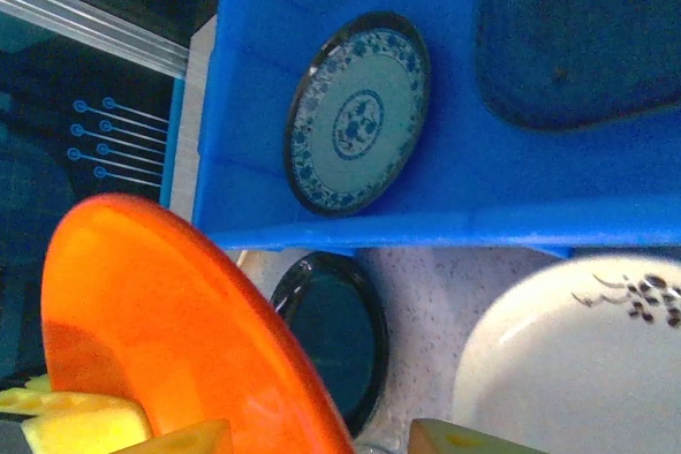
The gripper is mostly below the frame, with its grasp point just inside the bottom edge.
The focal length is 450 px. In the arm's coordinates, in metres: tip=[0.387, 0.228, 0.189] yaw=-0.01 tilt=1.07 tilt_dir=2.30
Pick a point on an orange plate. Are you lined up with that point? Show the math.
Orange plate: at (154, 322)
Where the gripper would land if lowered vertically: (624, 410)
Offset right in the picture ≈ -0.054 m
Offset up in the picture ≈ 0.029 m
Picture right, in the arm's axes = (cos(yaw), sin(yaw)) = (cos(-0.01), sin(-0.01)) = (1.000, -0.010)
Picture up, in the arm's axes = (-sin(yaw), cos(yaw)) = (0.010, 1.000)
Move = offset right * picture right + offset up * picture up = -0.054 * (1.000, -0.010) + 0.029 * (0.010, 1.000) = (-0.054, 0.030) m
New position = tip + move = (0.387, 0.228) + (-0.054, 0.030) = (0.333, 0.258) m
Length of the move = sqrt((-0.054)^2 + 0.030^2) = 0.062 m
Lined up (within 0.02 m)? 0.062 >= 0.02, so no
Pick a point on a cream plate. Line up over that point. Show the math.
Cream plate: at (569, 370)
Where the gripper would land if lowered vertically: (624, 410)
Offset right in the picture ≈ -0.021 m
Offset up in the picture ≈ 0.018 m
Picture right, in the arm's axes = (cos(yaw), sin(yaw)) = (cos(-0.01), sin(-0.01)) = (1.000, -0.010)
Picture up, in the arm's axes = (-sin(yaw), cos(yaw)) = (0.010, 1.000)
Move = offset right * picture right + offset up * picture up = -0.021 * (1.000, -0.010) + 0.018 * (0.010, 1.000) = (-0.021, 0.018) m
New position = tip + move = (0.387, 0.228) + (-0.021, 0.018) = (0.366, 0.246) m
Length of the move = sqrt((-0.021)^2 + 0.018^2) = 0.028 m
Lined up before the move (within 0.02 m)? 0.028 >= 0.02, so no
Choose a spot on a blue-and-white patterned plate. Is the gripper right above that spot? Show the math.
Blue-and-white patterned plate: at (360, 107)
Where the gripper would land if lowered vertically: (624, 410)
Offset right in the picture ≈ -0.137 m
Offset up in the picture ≈ 0.218 m
Picture right, in the arm's axes = (cos(yaw), sin(yaw)) = (cos(-0.01), sin(-0.01)) = (1.000, -0.010)
Picture up, in the arm's axes = (-sin(yaw), cos(yaw)) = (0.010, 1.000)
Move = offset right * picture right + offset up * picture up = -0.137 * (1.000, -0.010) + 0.218 * (0.010, 1.000) = (-0.135, 0.219) m
New position = tip + move = (0.387, 0.228) + (-0.135, 0.219) = (0.252, 0.447) m
Length of the move = sqrt((-0.135)^2 + 0.219^2) = 0.257 m
Lined up (within 0.02 m)? 0.257 >= 0.02, so no
